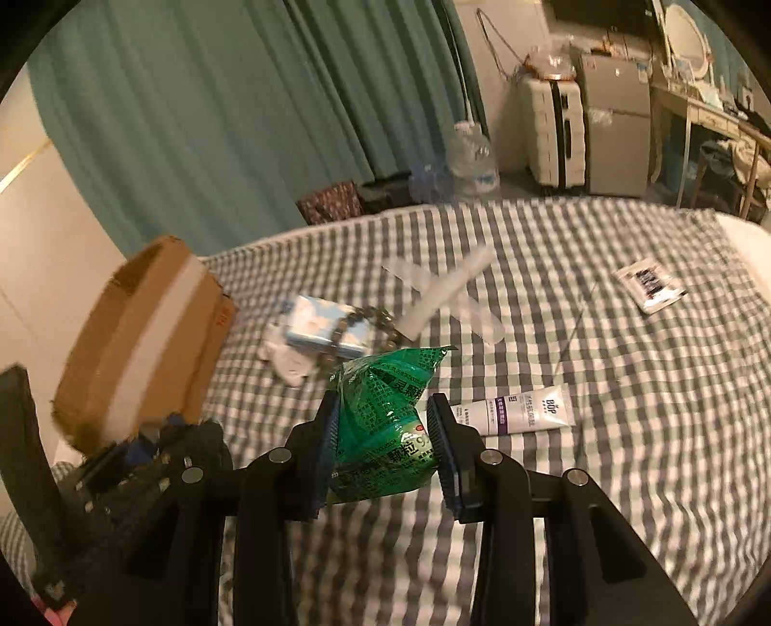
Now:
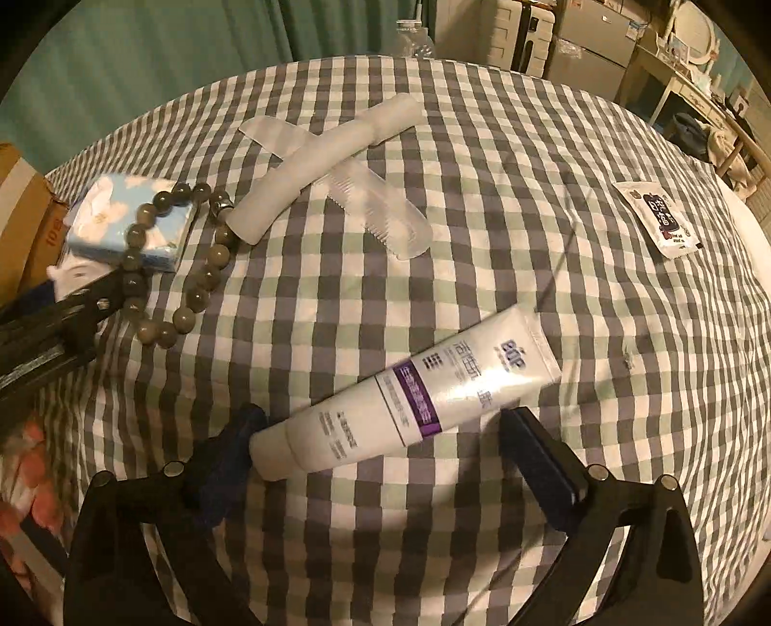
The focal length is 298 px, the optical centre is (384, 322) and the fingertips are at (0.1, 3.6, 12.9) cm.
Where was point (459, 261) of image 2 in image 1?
[518, 342]
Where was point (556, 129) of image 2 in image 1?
[575, 244]
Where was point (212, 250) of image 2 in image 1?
[385, 343]
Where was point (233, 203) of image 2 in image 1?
[394, 318]
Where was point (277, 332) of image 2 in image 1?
[431, 383]
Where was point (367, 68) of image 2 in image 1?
[455, 219]
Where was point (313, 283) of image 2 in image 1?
[448, 360]
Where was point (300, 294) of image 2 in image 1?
[442, 365]
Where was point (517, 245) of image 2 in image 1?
[549, 329]
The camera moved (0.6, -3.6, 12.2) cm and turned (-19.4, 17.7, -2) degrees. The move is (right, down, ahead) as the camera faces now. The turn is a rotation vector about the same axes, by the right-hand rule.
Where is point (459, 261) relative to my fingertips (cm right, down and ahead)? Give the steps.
Match in image 1: (518, 342)
Lens distortion: too large to triangulate
Estimated depth ≈ 11.7 cm
Right of the camera = (x - centre x) · depth / focal length = (459 - 384) · 11.7 / 298 = 2.9 cm
Down from the camera = (y - centre y) · depth / focal length = (261 - 322) · 11.7 / 298 = -2.4 cm
From the fingertips = (right, down, depth) - fingertips = (2.9, -2.4, 11.7) - (0.1, 3.6, 12.9) = (2.8, -6.0, -1.2) cm
If I closed now, would that point be between the fingertips? no
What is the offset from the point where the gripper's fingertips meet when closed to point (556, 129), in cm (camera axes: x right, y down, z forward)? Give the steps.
Match in image 1: (575, 244)
Lens distortion: large, but it mostly cancels out here
Corrected for the turn = (575, 244) rotated by (19.4, -17.7, 2) degrees = (485, 147)
Parallax in x = 485 - 556 = -71 px
Pixels from centre = 485 - 384 = 101 px
Depth = (focal length · move right - pixels from centre · move ahead) / parallax = (298 · 0.6 - 101 · 12.2) / (-71) = (178.8 - 1232.2) / (-71) = -1053.4 / (-71) = 14.8 cm
Right of the camera ≈ 11.9 cm
Down from the camera ≈ -13.5 cm
From the fingertips = (right, down, depth) - fingertips = (11.9, -13.5, 14.8) - (0.1, 3.6, 12.9) = (11.8, -17.1, 1.9) cm
If I closed now, would that point be between the fingertips? no
